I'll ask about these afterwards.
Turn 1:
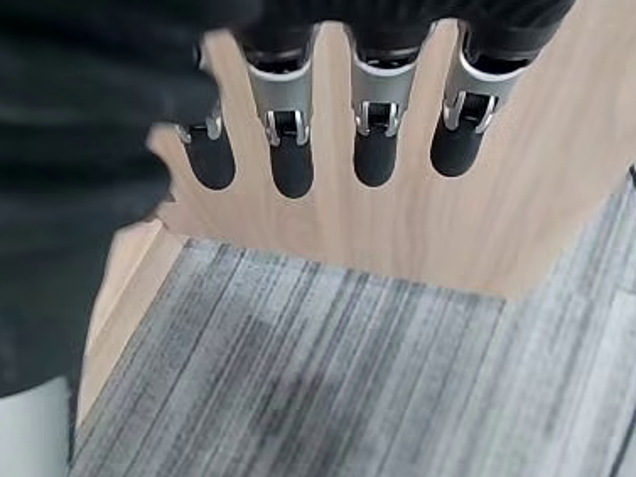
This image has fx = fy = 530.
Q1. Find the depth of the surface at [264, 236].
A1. Roughly 601 millimetres.

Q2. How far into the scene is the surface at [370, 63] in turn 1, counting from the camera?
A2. Roughly 120 millimetres.

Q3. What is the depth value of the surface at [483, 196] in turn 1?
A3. Roughly 430 millimetres.

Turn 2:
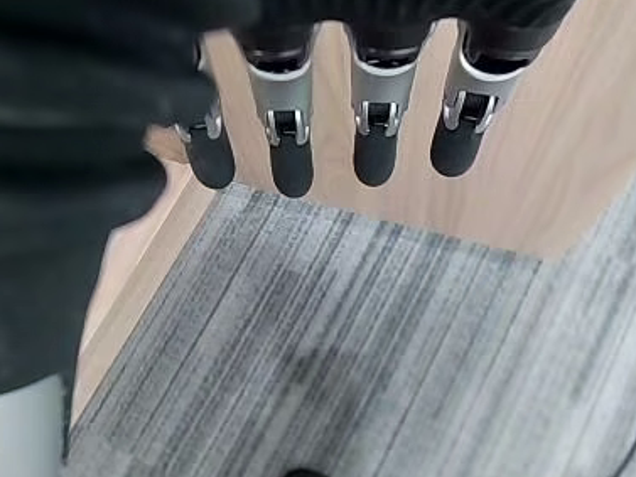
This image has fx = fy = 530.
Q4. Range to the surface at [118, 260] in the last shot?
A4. Roughly 598 millimetres.

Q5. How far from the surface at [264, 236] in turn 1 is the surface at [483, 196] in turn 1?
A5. Roughly 255 millimetres.

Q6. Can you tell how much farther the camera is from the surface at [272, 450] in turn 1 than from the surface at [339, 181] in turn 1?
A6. Roughly 127 millimetres.

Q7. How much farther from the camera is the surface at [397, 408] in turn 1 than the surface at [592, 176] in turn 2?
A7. 170 millimetres.

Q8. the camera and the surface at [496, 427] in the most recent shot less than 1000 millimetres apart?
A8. Yes.

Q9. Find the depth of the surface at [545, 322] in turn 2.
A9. Roughly 621 millimetres.

